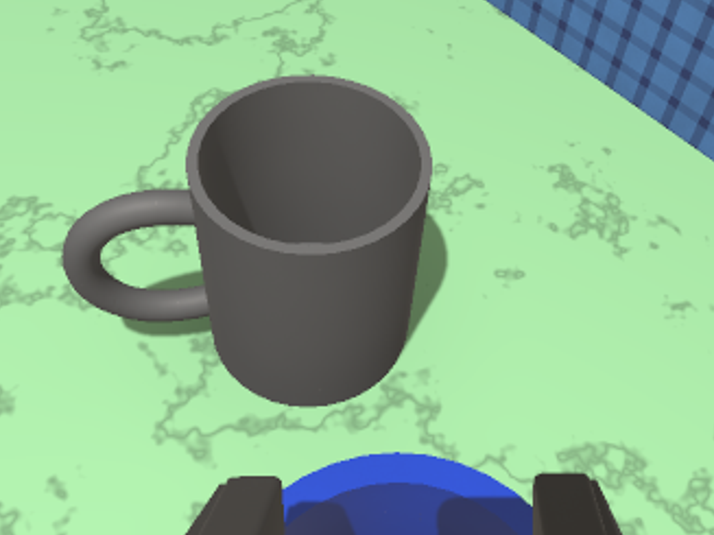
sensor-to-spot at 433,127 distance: 36.2 centimeters
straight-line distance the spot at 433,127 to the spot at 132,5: 14.6 centimeters
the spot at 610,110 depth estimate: 37.3 centimeters
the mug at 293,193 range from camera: 29.8 centimeters
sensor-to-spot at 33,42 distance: 38.1 centimeters
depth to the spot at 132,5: 39.8 centimeters
